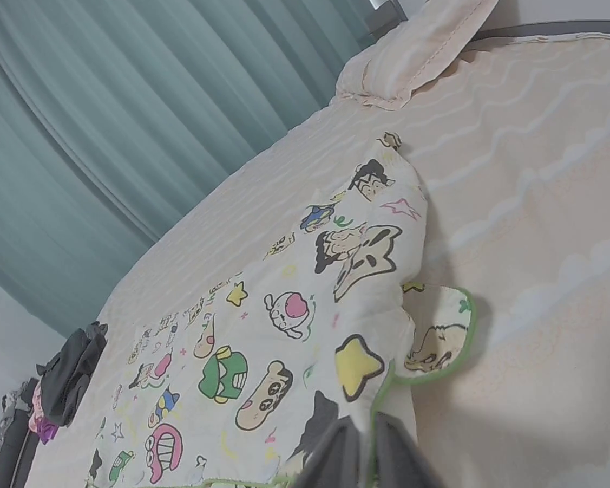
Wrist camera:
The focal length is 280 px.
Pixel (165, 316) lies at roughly 0.46 m from the camera.
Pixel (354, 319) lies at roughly 0.10 m from the camera.
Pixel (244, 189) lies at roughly 0.80 m from the camera.
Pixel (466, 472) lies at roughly 0.07 m from the camera.
